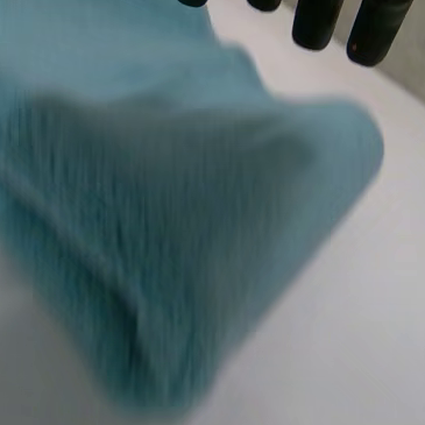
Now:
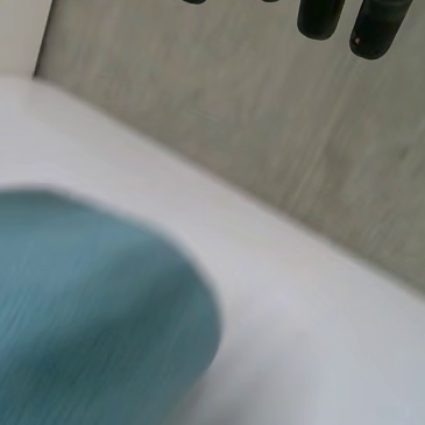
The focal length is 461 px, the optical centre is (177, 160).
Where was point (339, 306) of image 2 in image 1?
[314, 68]
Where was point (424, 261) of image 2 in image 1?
[402, 48]
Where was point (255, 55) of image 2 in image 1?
out of view
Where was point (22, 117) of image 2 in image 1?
out of view
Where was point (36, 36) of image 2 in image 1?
out of view
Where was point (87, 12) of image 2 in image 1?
out of view
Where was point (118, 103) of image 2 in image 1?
out of view
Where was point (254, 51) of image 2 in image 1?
out of view
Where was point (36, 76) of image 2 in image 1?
out of view
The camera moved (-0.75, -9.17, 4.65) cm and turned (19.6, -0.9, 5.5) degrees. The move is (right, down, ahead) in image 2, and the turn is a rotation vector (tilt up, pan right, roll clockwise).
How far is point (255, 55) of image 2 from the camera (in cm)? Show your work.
Match in image 1: out of view, so can't triangulate
Depth by eye ≈ 66.5 cm
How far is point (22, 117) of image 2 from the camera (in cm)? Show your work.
Match in image 1: out of view, so can't triangulate
Depth by eye ≈ 70.4 cm
